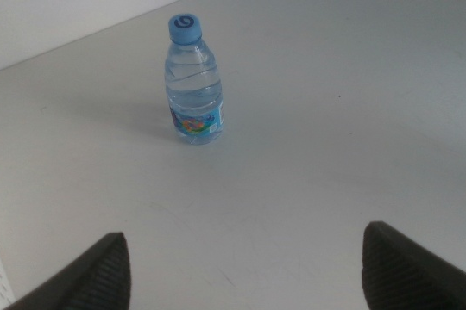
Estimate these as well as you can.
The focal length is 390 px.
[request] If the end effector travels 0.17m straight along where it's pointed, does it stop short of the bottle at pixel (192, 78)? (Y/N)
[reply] Y
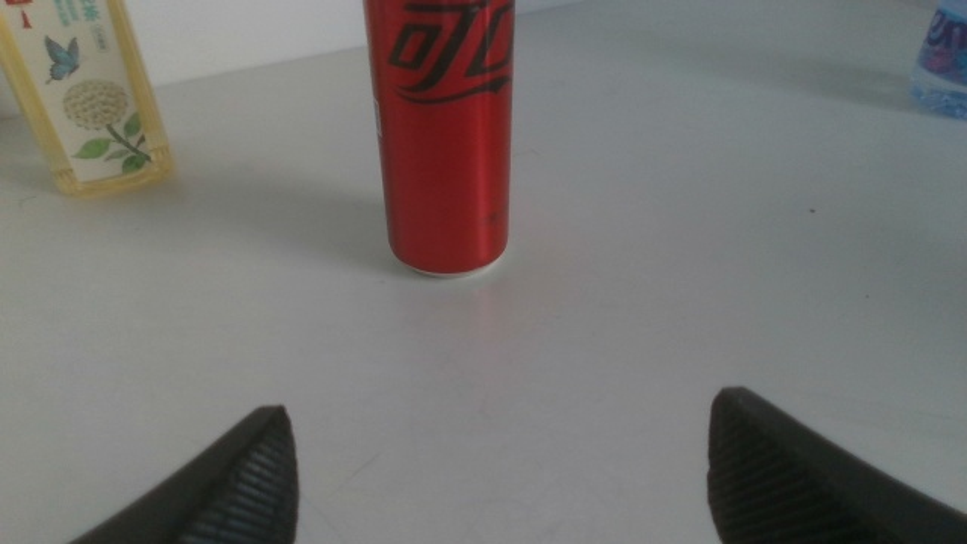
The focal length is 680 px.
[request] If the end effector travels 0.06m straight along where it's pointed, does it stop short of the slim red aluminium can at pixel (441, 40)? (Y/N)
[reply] Y
